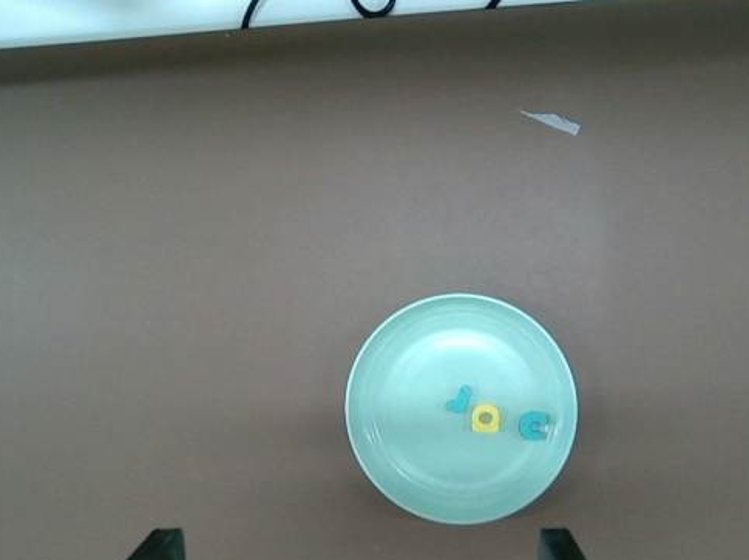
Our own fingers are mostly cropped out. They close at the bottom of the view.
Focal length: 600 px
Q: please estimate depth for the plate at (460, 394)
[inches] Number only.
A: 20.7
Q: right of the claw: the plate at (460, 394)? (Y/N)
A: Y
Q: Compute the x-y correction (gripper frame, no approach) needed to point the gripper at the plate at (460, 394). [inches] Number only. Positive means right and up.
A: [2.4, -1.5]
